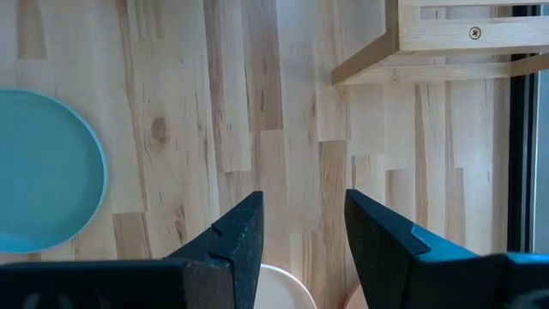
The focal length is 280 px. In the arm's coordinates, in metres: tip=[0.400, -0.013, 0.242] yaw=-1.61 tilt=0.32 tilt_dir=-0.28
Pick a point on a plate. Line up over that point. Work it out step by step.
Plate: at (54, 172)
Spot straight below the gripper: (273, 159)
Error right in the picture: about -0.265 m
Error up in the picture: about -0.014 m
Picture right, in the arm's axes = (cos(yaw), sin(yaw)) = (cos(-1.61), sin(-1.61)) = (-0.039, -0.999)
Picture up, in the arm's axes = (-sin(yaw), cos(yaw)) = (0.999, -0.039)
Move = error right * picture right + error up * picture up = -0.265 * (-0.039, -0.999) + (-0.014) * (0.999, -0.039) = (-0.004, 0.265) m
Goal = tip + move = (0.400, -0.013) + (-0.004, 0.265) = (0.396, 0.252) m
Length of the move = sqrt((-0.004)^2 + 0.265^2) = 0.265 m
Lined up already (within 0.02 m)? 0.265 >= 0.02, so no
